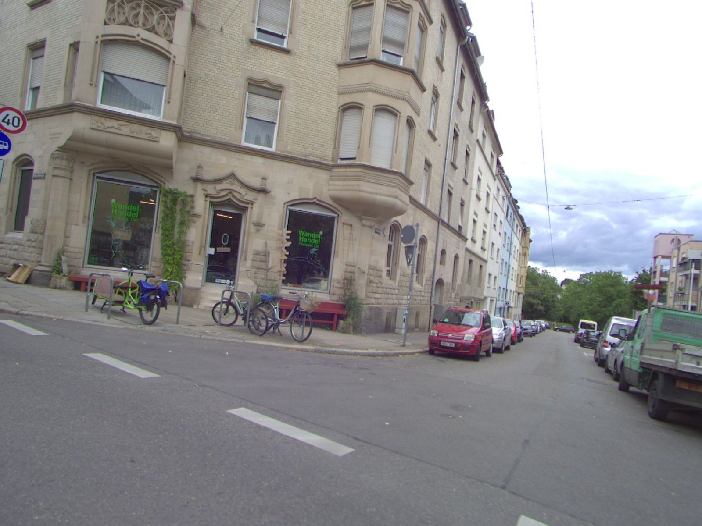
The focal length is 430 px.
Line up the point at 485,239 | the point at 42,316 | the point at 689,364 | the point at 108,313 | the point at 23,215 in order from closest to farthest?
the point at 689,364
the point at 42,316
the point at 108,313
the point at 23,215
the point at 485,239

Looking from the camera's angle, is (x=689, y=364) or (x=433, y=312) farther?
(x=433, y=312)

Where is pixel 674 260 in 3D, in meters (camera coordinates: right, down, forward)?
(35.00, -0.32, 45.49)

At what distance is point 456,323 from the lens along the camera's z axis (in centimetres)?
1312

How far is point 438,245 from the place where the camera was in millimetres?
23357

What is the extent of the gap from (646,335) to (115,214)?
16171 mm

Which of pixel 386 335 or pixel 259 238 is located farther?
pixel 386 335

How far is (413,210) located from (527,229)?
2305 inches

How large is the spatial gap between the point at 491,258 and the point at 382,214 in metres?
27.9

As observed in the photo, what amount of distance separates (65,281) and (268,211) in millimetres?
6003

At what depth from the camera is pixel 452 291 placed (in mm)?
27307

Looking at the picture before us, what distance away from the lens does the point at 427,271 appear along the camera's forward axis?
21.9 metres

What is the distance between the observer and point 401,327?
18.0 m

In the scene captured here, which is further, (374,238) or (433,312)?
(433,312)

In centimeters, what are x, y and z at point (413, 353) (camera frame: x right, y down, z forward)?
(182, 253, 1244)

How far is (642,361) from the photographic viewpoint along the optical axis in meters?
9.02

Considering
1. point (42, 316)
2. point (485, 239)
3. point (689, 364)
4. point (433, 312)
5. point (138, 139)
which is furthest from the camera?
point (485, 239)

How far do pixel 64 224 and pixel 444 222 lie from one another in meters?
17.3

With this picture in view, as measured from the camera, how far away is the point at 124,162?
43.7ft

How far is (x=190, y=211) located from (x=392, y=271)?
27.0ft

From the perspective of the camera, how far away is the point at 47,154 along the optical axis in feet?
42.1

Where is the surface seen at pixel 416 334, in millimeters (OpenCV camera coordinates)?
(2971, 3099, 19334)

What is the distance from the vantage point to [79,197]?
12971mm
